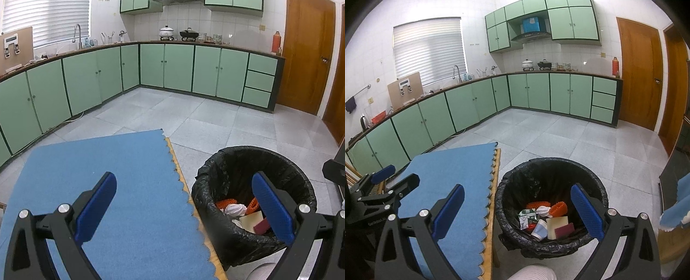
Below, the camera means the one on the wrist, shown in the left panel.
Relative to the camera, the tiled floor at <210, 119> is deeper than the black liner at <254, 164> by 1.30 meters.
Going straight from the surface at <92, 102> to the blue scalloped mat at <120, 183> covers 1.83 meters.
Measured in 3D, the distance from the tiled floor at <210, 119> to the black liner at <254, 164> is 1.34 meters.
